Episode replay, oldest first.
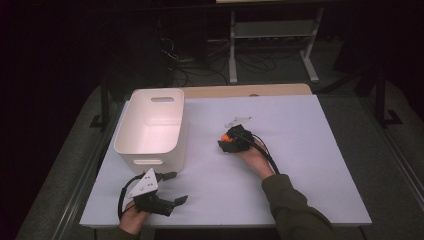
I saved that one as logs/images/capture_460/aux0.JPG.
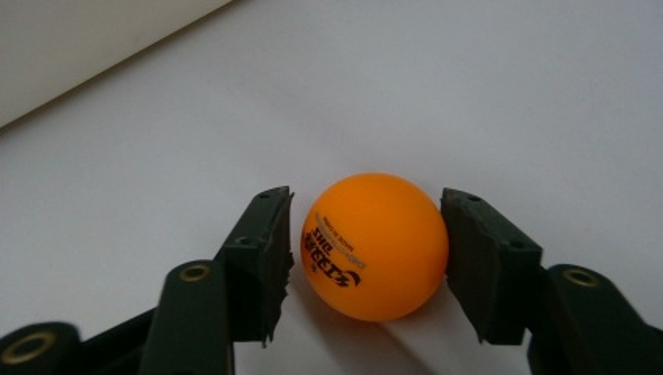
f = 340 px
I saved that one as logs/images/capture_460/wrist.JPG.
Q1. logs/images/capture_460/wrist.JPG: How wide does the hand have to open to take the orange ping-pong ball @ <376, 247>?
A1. That'd be about 3.3 cm.

